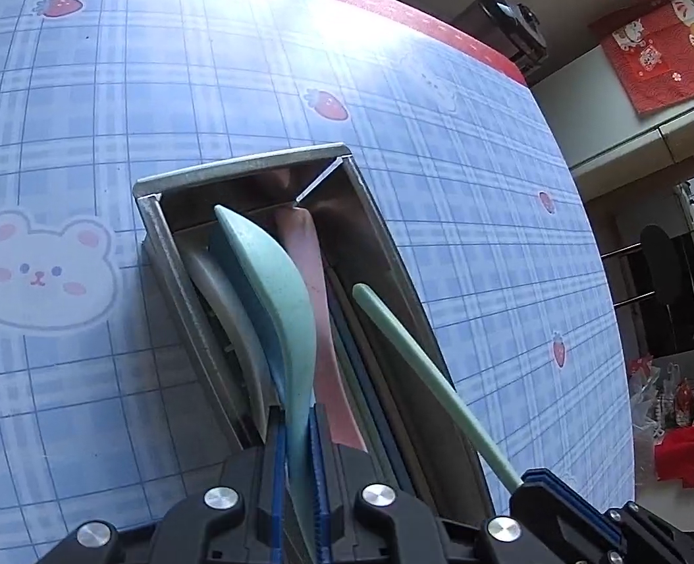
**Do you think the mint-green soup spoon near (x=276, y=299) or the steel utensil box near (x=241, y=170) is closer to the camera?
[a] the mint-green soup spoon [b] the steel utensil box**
a

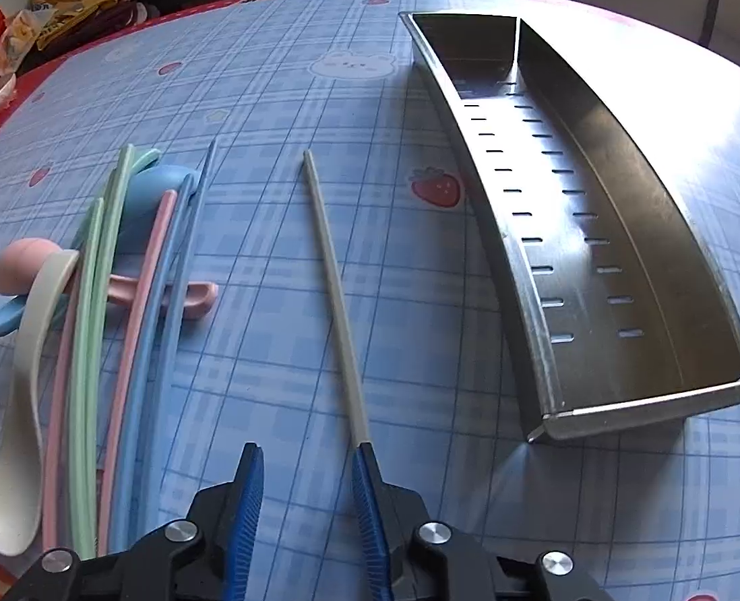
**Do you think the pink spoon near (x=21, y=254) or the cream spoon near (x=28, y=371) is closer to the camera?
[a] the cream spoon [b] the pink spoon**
a

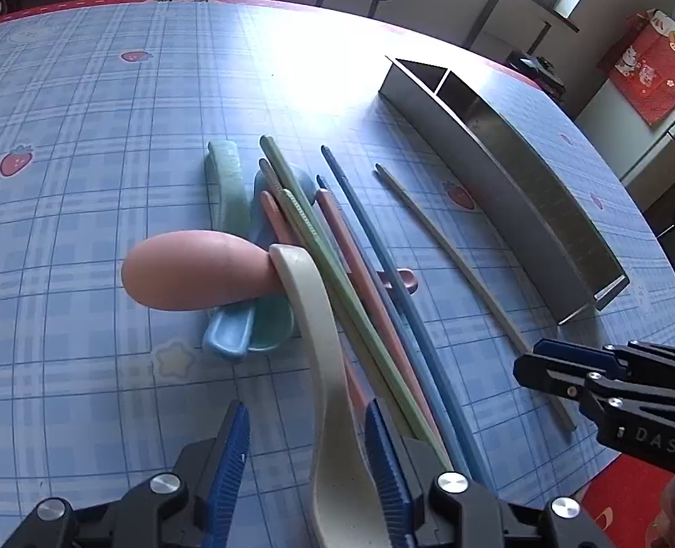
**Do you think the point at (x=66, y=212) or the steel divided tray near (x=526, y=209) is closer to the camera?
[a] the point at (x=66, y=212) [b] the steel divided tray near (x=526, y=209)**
a

